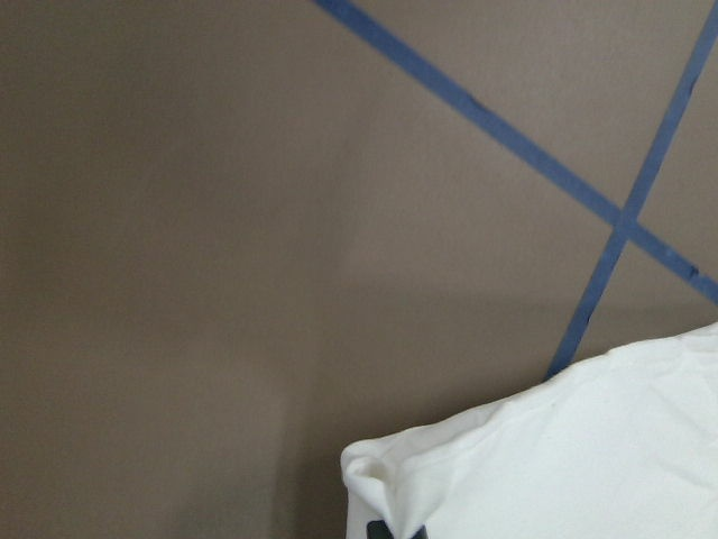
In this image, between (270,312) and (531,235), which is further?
(531,235)

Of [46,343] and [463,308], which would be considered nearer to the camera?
[46,343]

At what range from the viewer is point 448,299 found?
230 mm

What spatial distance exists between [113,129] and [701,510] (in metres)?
0.320

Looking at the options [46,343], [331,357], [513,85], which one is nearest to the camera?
[46,343]

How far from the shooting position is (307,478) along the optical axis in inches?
8.32

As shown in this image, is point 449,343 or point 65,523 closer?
point 65,523

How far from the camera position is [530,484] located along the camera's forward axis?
20.7 centimetres

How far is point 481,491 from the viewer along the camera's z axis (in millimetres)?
190

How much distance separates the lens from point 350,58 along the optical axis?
21.9 cm

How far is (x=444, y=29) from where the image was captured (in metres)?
0.232

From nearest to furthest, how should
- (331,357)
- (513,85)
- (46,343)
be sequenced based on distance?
(46,343)
(331,357)
(513,85)

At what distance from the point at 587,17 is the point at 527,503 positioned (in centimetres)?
22.7

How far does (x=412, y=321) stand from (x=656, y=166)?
154 mm

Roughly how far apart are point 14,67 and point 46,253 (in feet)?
0.219

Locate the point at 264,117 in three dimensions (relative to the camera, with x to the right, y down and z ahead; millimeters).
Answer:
(-38, -62, 209)

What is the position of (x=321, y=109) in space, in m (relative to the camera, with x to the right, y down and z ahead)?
(-0.016, -0.067, 0.216)

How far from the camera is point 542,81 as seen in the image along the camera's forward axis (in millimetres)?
246

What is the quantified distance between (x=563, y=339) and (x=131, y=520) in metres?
0.198

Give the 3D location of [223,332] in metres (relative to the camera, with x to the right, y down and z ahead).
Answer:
(-0.053, 0.024, 0.203)

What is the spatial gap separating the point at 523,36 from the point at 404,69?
2.51 inches

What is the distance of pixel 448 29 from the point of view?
23.2cm

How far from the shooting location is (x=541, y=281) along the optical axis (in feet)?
0.802
